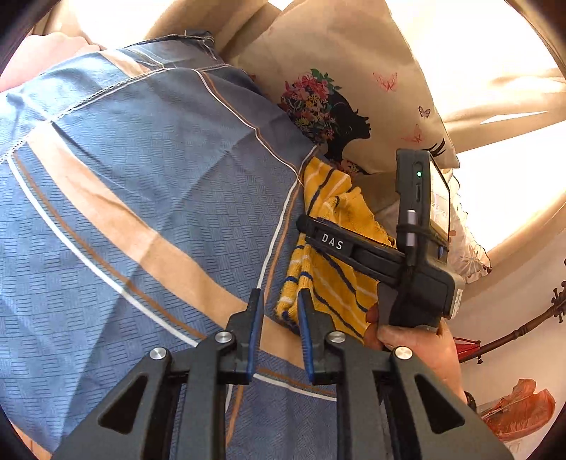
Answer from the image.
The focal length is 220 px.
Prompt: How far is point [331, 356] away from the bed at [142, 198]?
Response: 14.4 cm

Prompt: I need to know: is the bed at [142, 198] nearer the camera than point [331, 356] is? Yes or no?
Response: no

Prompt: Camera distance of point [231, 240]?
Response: 16.7 cm

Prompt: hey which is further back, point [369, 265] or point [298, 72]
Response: point [298, 72]

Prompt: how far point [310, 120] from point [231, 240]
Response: 27.2 cm

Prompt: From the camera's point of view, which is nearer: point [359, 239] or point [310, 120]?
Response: point [359, 239]

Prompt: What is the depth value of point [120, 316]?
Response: 8.7 cm

